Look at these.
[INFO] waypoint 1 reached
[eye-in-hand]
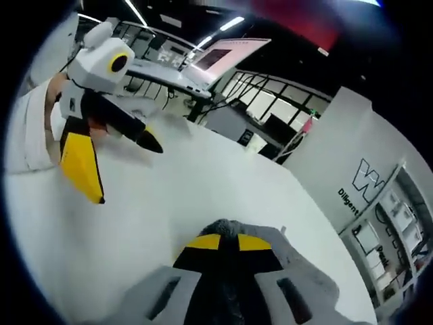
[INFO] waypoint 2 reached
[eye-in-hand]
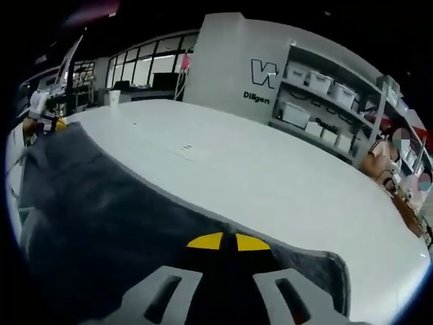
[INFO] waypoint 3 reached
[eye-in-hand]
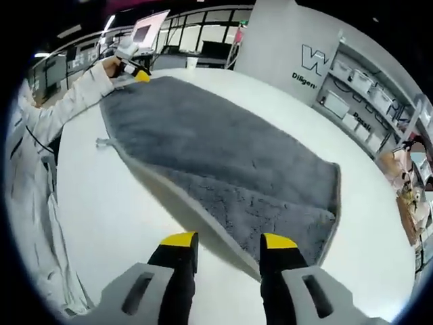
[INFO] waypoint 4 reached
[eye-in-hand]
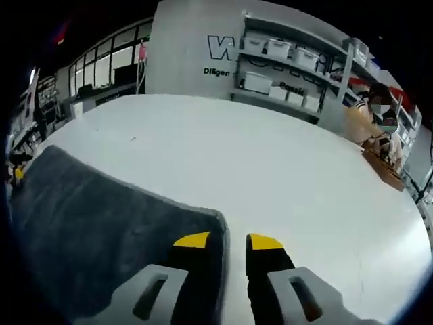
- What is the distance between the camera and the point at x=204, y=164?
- 9.9 inches
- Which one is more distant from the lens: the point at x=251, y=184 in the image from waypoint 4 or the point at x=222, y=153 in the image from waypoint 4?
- the point at x=222, y=153 in the image from waypoint 4
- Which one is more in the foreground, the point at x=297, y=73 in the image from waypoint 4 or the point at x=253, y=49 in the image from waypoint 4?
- the point at x=253, y=49 in the image from waypoint 4
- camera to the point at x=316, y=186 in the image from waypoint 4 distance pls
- 9.7 inches
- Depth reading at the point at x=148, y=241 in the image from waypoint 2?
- 3.7 inches
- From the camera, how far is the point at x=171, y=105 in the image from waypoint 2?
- 27.2 inches
